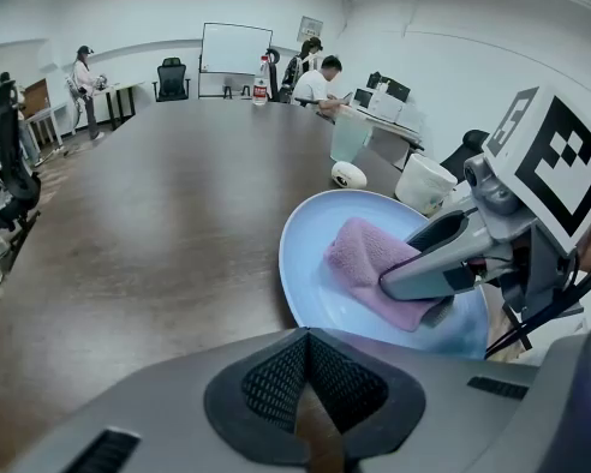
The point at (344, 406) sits 6.6cm from the camera.
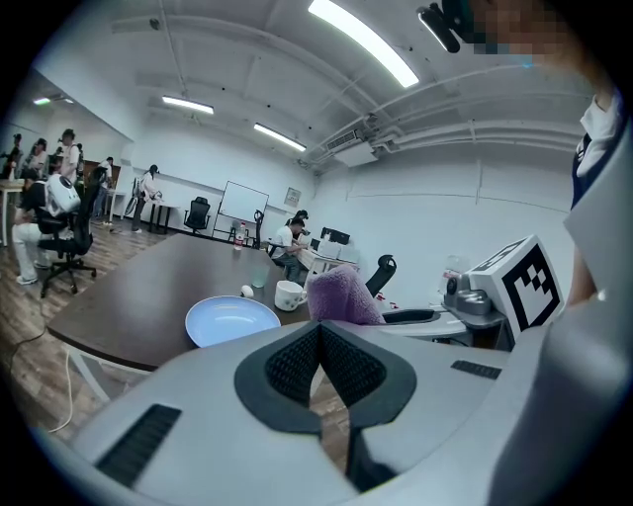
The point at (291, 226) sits 268.4cm from the camera.
